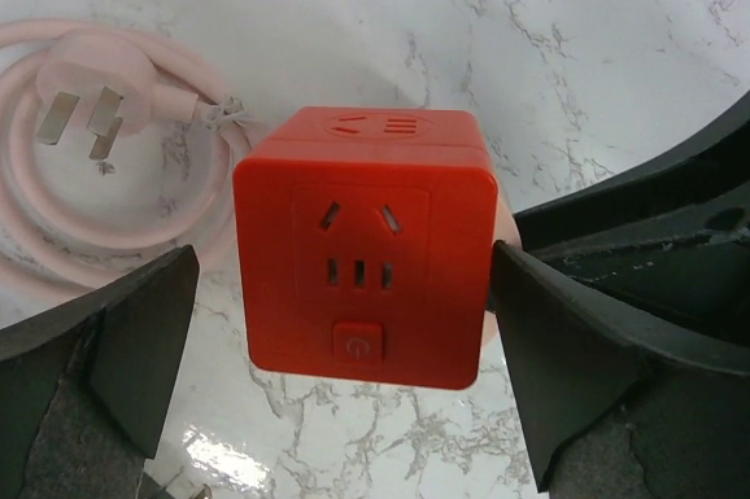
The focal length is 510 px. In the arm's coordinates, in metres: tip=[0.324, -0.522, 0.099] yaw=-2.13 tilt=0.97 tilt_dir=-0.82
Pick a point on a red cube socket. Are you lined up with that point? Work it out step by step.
Red cube socket: pixel (367, 205)
Where the gripper would land if lowered straight down: (341, 258)
Offset right in the picture ≈ -0.007 m (measured in the arm's xy plane; from this camera angle, the point appears right of the landing spot)
Offset up in the picture ≈ 0.015 m
Picture right, in the arm's axes = (cos(yaw), sin(yaw)) = (cos(-2.13), sin(-2.13)) = (-0.531, -0.848)
Picture up, in the arm's axes = (-sin(yaw), cos(yaw)) = (0.848, -0.531)
Move = offset right · picture right + offset up · picture up = -0.007 · (-0.531, -0.848) + 0.015 · (0.848, -0.531) = (0.016, -0.002) m
Goal = tip + move = (0.324, -0.522) + (0.016, -0.002) = (0.340, -0.524) m
Length of the move = √(0.016² + (-0.002)²) = 0.016 m
Lined up (within 0.02 m)? 0.016 < 0.02, so yes
